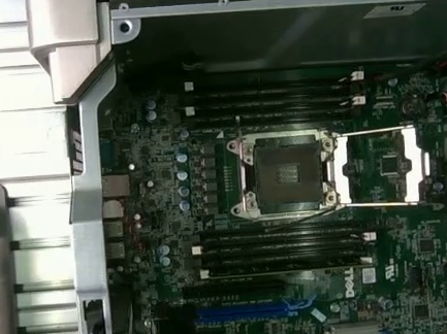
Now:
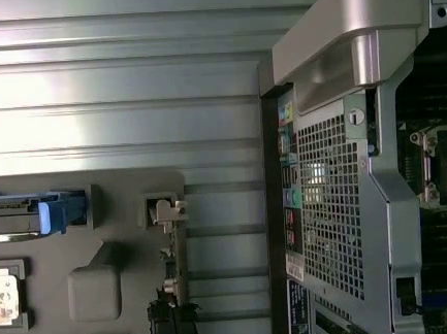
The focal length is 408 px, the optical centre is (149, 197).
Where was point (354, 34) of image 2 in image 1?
[44, 51]
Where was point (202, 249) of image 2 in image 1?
[26, 262]
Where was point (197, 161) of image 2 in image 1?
[19, 173]
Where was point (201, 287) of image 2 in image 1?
[25, 299]
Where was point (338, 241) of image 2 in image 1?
hidden
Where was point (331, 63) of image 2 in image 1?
hidden
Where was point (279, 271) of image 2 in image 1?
hidden
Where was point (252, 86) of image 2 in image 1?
hidden
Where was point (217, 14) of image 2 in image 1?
hidden
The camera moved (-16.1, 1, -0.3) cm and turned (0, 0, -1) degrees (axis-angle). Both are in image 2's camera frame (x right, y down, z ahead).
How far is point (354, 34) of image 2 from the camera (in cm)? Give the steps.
Same point in image 1: (44, 51)
Lens distortion: small
With the camera's turn undone = (44, 51) rotated by (0, 0, 1) degrees = (47, 49)
Parallax in x = 47 − 354 = -307 px
Pixels from centre = 47 − 149 = -102 px
Depth = (focal length × move right − pixels from centre × move ahead) ÷ parallax = (408 × (-16.1) − (-102) × (-0.3)) ÷ (-307) = (-6568.8 − 30.6) ÷ (-307) = -6599.4 ÷ (-307) = 21.5 cm
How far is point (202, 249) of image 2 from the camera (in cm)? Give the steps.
Same point in image 1: (26, 262)
Lens distortion: small
With the camera's turn undone = (26, 262) rotated by (0, 0, 1) degrees = (25, 260)
Parallax in x = 25 − 202 = -177 px
Pixels from centre = 25 − 149 = -124 px
Depth = (focal length × move right − pixels from centre × move ahead) ÷ parallax = (408 × (-16.1) − (-124) × (-0.3)) ÷ (-177) = (-6568.8 − 37.2) ÷ (-177) = -6606 ÷ (-177) = 37.3 cm
